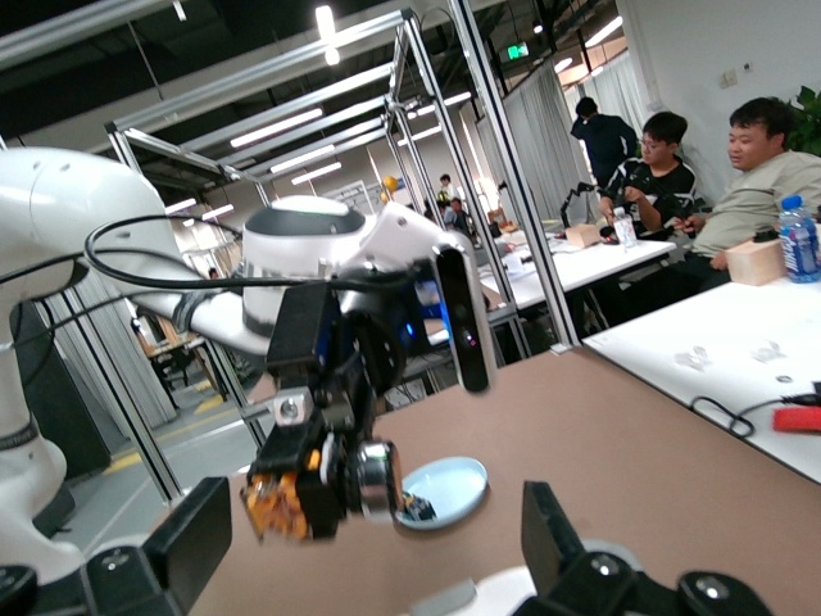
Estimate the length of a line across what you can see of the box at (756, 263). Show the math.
Physical size: about 11.7 cm
Edges: (752, 242), (760, 285)
Apparent size = sqrt((760 - 752)^2 + (285 - 242)^2) = 44 px
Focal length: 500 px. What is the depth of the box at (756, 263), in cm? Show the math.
Depth = focal length * physical size / apparent size = 500 * 11.7 / 44 = 133.0 cm
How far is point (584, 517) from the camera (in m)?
0.728
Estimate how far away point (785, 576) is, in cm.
53.5
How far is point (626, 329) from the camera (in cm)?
136.9
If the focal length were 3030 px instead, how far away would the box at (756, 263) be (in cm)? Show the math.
Depth = focal length * physical size / apparent size = 3030 * 11.7 / 44 = 805.7 cm
